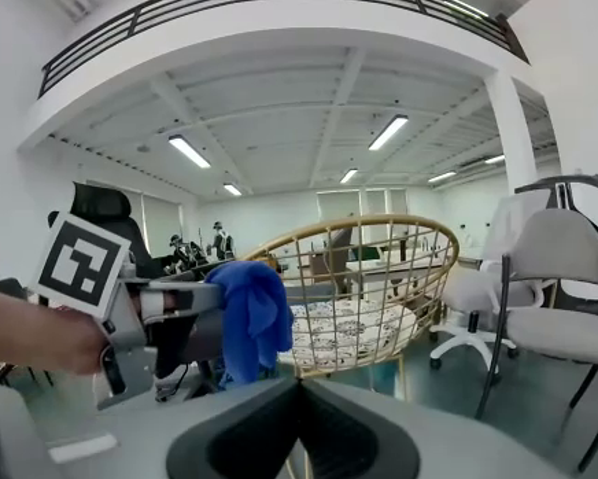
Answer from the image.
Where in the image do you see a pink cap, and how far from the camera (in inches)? I can't see the pink cap here.
Compared with the surface at (206, 372), is the surface at (491, 264) farther from the camera? Reply YES or NO. NO
